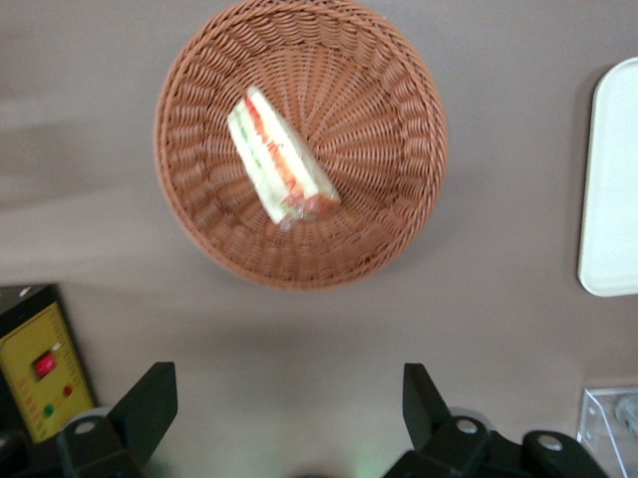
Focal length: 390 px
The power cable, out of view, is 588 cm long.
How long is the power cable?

588 cm.

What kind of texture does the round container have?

A woven, wicker-like texture.

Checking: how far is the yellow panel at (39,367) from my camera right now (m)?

0.465 m

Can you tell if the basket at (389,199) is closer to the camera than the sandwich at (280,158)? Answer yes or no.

no

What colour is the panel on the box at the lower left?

The panel is yellow.

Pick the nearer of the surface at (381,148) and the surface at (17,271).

the surface at (381,148)

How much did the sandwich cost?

I can't tell the sandwich's price from the photo.

